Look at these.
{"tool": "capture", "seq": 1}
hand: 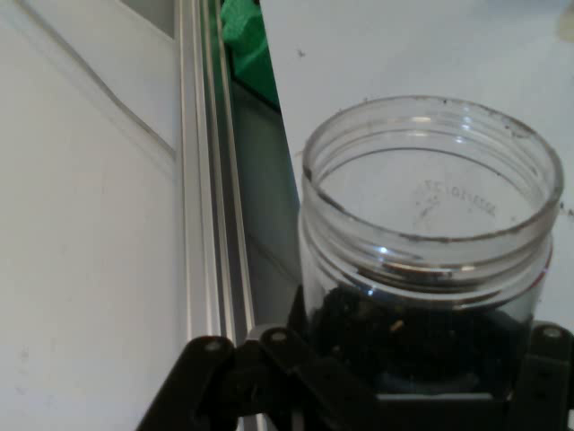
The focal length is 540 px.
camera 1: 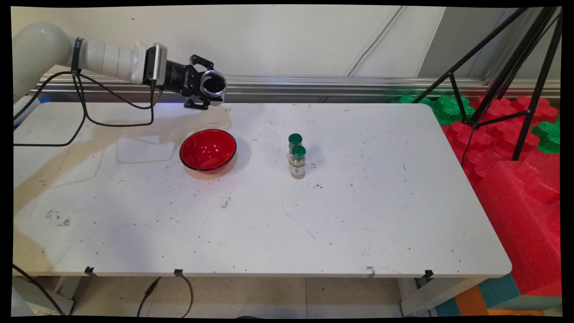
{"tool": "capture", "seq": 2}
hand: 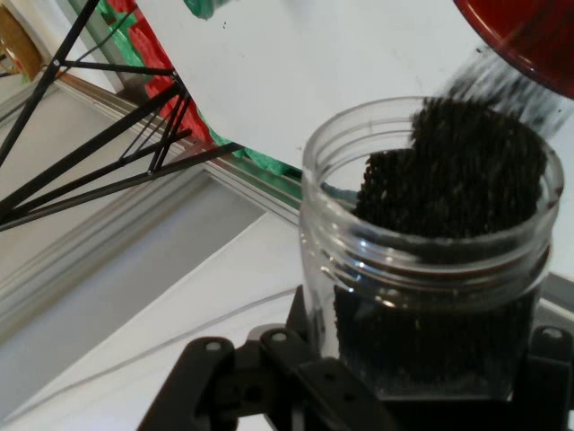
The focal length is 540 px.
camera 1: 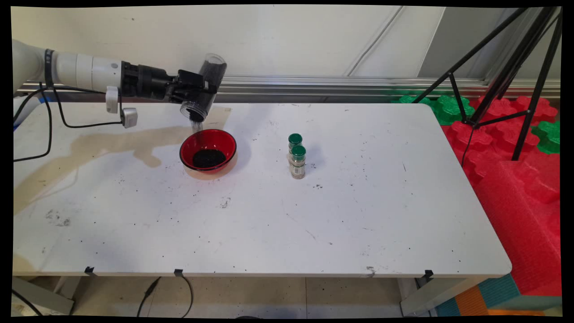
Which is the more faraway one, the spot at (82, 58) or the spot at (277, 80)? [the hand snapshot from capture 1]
The spot at (82, 58).
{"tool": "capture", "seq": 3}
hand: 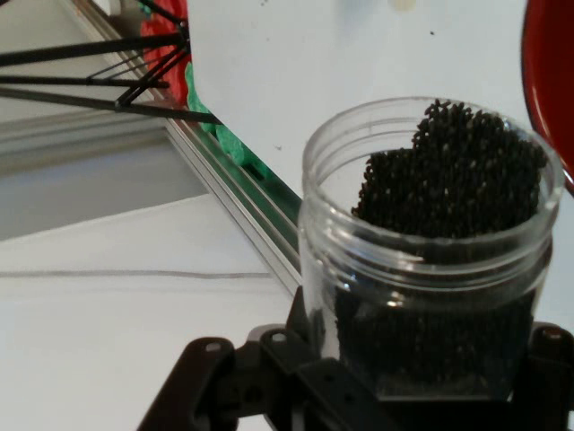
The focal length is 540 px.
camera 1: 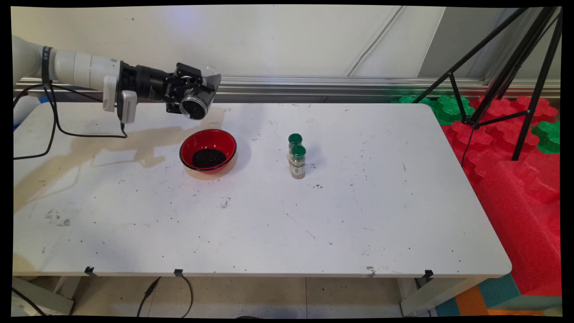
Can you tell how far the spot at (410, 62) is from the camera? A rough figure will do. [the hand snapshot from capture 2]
39 cm.
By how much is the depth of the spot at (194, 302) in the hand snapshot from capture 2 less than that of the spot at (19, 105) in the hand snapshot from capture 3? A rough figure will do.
24 cm.
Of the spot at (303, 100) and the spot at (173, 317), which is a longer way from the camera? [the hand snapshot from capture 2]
The spot at (173, 317).
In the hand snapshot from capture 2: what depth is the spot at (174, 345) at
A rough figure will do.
83 cm.
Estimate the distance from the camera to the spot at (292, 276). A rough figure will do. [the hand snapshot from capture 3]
72 cm.
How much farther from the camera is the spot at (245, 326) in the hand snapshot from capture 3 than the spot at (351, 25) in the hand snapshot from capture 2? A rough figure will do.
32 cm.
